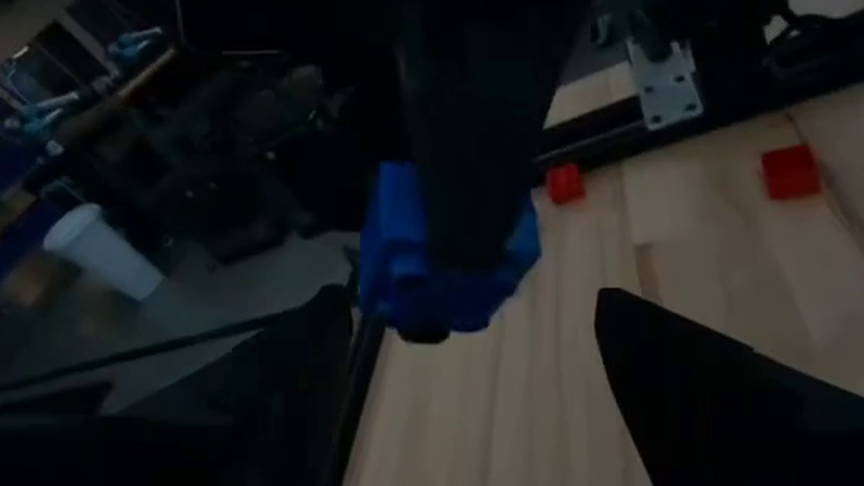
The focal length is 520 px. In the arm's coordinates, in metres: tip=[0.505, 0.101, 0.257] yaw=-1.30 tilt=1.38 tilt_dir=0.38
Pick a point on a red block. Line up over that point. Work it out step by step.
Red block: pixel (791, 167)
Spot straight below the gripper: (488, 312)
Offset right in the picture: about 0.163 m
Offset up in the picture: about 0.255 m
Picture right, in the arm's axes = (cos(yaw), sin(yaw)) = (cos(-1.30), sin(-1.30)) = (0.267, -0.964)
Picture up, in the arm's axes = (-sin(yaw), cos(yaw)) = (0.964, 0.267)
Move = offset right * picture right + offset up * picture up = 0.163 * (0.267, -0.964) + 0.255 * (0.964, 0.267) = (0.289, -0.089) m
New position = tip + move = (0.505, 0.101) + (0.289, -0.089) = (0.794, 0.012) m
Length of the move = sqrt(0.289^2 + (-0.089)^2) = 0.302 m
Already lined up (within 0.02 m)? 0.302 >= 0.02, so no
